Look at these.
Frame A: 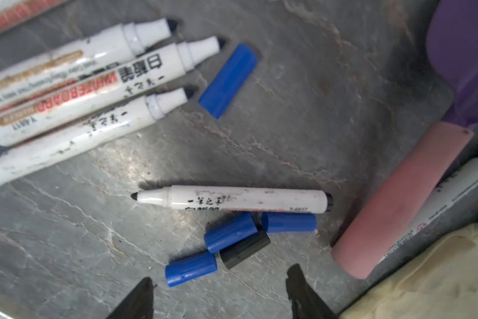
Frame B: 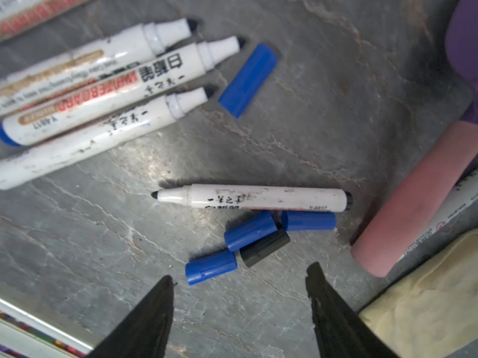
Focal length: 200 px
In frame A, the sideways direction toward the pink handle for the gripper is right.
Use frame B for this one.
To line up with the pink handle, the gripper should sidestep right.
